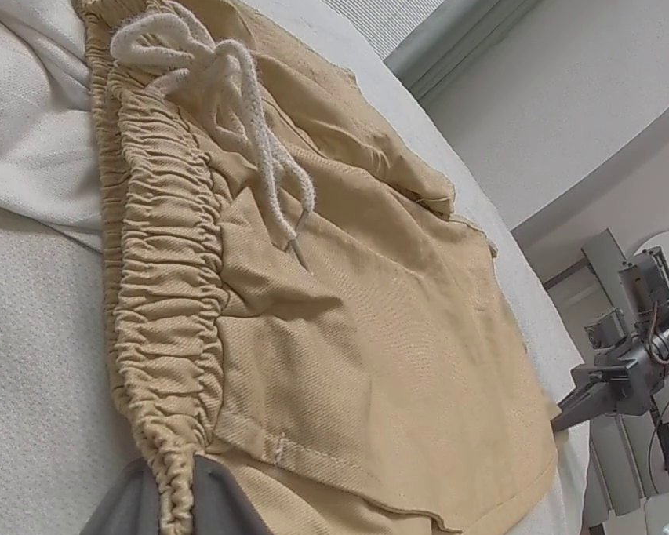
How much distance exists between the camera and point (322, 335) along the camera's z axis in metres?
0.126

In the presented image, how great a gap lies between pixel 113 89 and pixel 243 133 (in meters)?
0.048

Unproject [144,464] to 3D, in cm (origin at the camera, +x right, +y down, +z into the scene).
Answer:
(-3.5, 4.0, 7.0)

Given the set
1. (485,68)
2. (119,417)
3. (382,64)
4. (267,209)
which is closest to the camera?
(119,417)

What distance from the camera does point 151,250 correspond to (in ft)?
0.306

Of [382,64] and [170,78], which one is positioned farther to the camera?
[382,64]

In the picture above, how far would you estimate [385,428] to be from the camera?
17.2cm

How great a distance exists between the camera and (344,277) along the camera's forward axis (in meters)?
0.203

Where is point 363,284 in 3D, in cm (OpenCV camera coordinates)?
(1.5, 0.9, 21.6)

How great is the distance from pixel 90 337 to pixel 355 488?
0.087m

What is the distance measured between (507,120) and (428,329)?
77.97 inches

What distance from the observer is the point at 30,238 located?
0.087m

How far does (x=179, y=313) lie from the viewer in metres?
0.093

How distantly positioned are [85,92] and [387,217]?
0.604 ft

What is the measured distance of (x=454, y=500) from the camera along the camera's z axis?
0.187 meters

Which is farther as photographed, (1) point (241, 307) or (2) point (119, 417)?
(1) point (241, 307)

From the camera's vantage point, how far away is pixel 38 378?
0.242 ft

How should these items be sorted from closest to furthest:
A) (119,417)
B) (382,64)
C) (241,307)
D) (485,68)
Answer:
(119,417) → (241,307) → (382,64) → (485,68)

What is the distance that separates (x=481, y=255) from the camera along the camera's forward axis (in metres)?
0.458

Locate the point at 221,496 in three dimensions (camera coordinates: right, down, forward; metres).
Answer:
(-0.018, 0.044, 0.070)

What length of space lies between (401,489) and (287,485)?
6.7 centimetres

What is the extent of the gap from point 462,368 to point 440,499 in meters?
0.115
